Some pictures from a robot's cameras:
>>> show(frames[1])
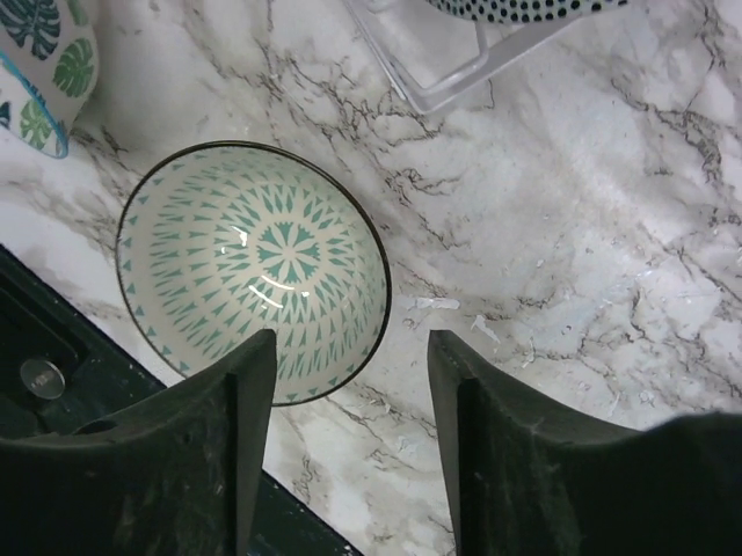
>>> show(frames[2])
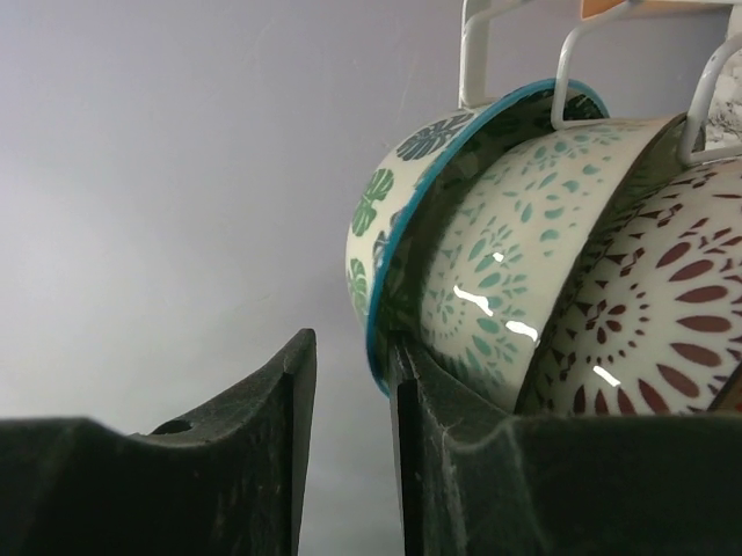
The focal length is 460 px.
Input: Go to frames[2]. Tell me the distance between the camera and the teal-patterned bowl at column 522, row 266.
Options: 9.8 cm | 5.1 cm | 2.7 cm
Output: 9.8 cm
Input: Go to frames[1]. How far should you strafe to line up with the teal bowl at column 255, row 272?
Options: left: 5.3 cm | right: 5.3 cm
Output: left: 5.3 cm
